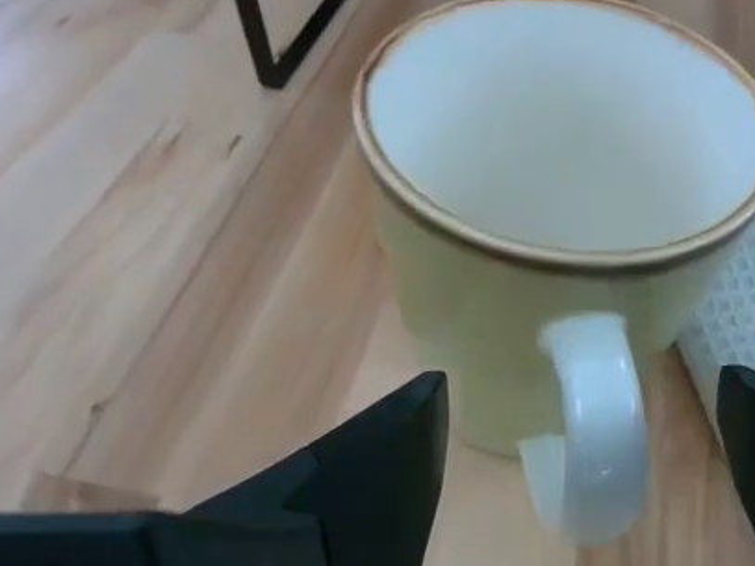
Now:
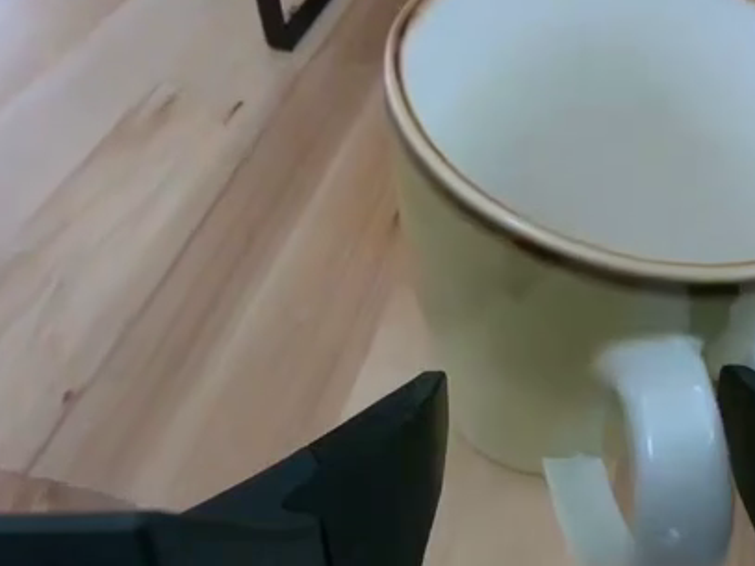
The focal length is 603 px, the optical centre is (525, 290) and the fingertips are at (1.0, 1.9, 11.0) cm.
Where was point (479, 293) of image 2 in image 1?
[446, 295]
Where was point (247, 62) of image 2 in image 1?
[242, 100]
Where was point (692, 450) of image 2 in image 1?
[616, 410]
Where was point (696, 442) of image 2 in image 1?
[619, 404]
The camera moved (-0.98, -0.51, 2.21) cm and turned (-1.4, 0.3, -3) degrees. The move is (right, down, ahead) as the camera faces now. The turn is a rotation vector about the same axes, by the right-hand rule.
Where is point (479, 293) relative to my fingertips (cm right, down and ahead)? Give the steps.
Same point in image 1: (446, 295)
Lens distortion: small
Corrected for the turn = (446, 295) rotated by (1.4, -0.3, 3) degrees = (443, 276)
Disparity in x = 443 − 479 = -36 px
Pixels from centre = 443 − 525 = -82 px
Depth = (focal length × move right − pixels from centre × move ahead) / disparity = (603 × (-0.98) − (-82) × 2.21) / (-36) = (-590.94 − (-181.22)) / (-36) = -409.72 / (-36) = 11.4 cm
Right of the camera = (x − centre x) × depth / focal length = (479 − 525) × 11.4 / 603 = -0.9 cm
Down from the camera = (y − centre y) × depth / focal length = (293 − 290) × 11.4 / 603 = 0.1 cm
Offset = (right, down, depth) − fingertips = (-0.9, 0.1, 11.4) − (1.0, 1.9, 11.0) = (-1.9, -1.8, 0.4) cm
Is that point where the fingertips would close? maybe
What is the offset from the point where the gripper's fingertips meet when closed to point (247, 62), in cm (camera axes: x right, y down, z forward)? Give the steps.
Same point in image 1: (242, 100)
Lens distortion: small
Corrected for the turn = (242, 100) rotated by (1.4, -0.3, 3) degrees = (247, 68)
Disparity in y = 68 − 62 = 6 px, too small to triangulate
Depth ≈ 27.3 cm
Right of the camera ≈ -12.7 cm
Down from the camera ≈ -10.5 cm
Offset = (right, down, depth) − fingertips = (-12.7, -10.5, 27.3) − (1.0, 1.9, 11.0) = (-13.7, -12.4, 16.3) cm
Is that point where the fingertips would close? no
